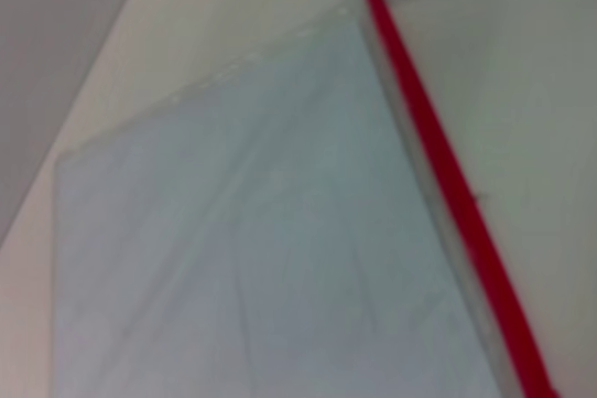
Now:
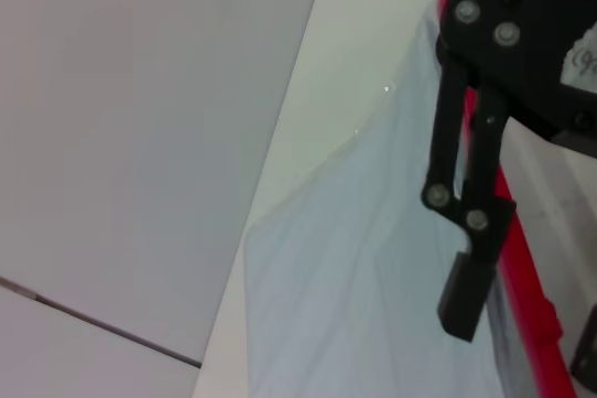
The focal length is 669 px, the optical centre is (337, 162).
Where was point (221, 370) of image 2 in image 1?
[27, 263]
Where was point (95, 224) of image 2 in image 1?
out of view
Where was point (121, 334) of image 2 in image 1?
out of view
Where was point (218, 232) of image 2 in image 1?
[41, 111]
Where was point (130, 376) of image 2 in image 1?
out of view
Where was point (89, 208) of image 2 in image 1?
out of view
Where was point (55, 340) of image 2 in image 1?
out of view
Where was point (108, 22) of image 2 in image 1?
out of view
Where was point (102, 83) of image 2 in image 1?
out of view
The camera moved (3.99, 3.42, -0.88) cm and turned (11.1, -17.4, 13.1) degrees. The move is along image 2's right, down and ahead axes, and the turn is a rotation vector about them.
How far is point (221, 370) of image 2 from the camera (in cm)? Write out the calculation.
In image 1: (27, 263)
Lens distortion: small
Without the rotation = (27, 263) rotated by (-11.1, 17.4, -13.1) degrees = (282, 431)
Disparity in x = 282 - 221 = 61 px
Pixels from centre = 282 - 337 = -55 px
Depth = (focal length * move right - pixels from centre * move ahead) / disparity = (669 * 3.99 - (-55) * (-0.88)) / 61 = (2669.31 - 48.4) / 61 = 2620.91 / 61 = 43.0 cm
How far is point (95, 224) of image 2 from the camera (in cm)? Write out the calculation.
In image 1: out of view, so can't triangulate
Depth ~ 40.4 cm
